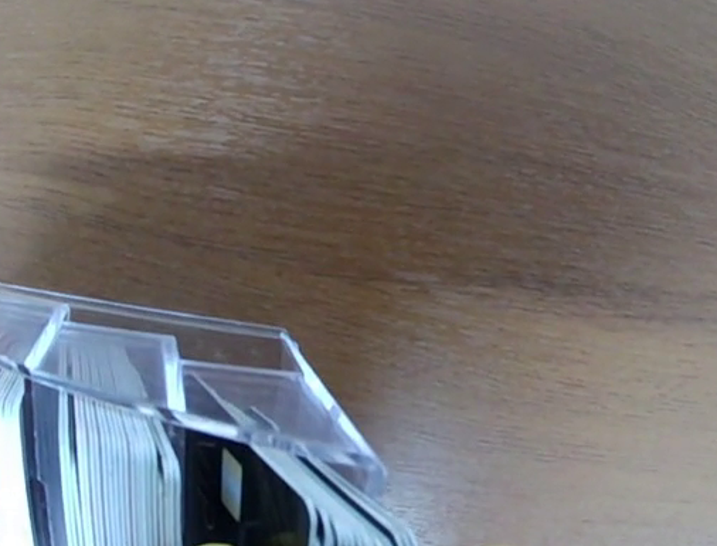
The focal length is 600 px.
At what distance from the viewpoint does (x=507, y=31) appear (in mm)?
137

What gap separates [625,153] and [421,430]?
3.52 inches

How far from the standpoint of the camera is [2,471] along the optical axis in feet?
0.311

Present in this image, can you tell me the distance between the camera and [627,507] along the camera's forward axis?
0.156 metres

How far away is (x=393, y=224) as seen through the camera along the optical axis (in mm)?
145

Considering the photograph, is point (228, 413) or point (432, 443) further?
point (432, 443)

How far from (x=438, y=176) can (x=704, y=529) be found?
0.476 ft

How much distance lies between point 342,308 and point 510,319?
0.042 metres

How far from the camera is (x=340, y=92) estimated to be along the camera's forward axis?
140 millimetres

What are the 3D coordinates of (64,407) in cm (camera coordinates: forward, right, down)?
(9.1, -5.1, 2.3)

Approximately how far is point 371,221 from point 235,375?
49mm

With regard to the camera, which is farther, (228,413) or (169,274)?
(169,274)

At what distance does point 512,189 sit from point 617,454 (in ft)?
0.268

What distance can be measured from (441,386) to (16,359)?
0.101 meters

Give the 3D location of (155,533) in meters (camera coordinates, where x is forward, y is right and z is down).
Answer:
(0.090, -0.035, 0.044)

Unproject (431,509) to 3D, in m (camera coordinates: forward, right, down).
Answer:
(0.156, 0.020, 0.066)

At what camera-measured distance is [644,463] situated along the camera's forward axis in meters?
0.154

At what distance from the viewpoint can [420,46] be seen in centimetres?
13.8

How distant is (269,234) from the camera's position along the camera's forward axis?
14.6cm

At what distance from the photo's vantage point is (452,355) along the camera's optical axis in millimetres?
149
